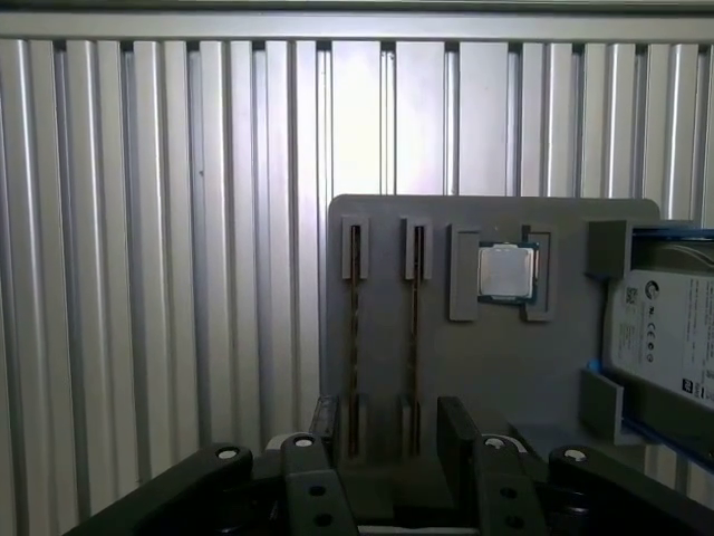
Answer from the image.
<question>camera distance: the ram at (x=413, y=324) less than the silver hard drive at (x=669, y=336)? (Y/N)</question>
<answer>N.</answer>
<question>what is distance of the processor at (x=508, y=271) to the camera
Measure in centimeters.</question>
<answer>Around 27 centimeters.</answer>
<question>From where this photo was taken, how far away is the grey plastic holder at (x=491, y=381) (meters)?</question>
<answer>Around 0.28 meters.</answer>
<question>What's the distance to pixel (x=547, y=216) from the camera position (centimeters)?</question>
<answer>Around 27 centimeters.</answer>
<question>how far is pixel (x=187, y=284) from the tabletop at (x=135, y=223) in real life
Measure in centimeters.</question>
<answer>Around 5 centimeters.</answer>
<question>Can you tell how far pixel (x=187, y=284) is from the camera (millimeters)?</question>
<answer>Around 277 millimeters.</answer>
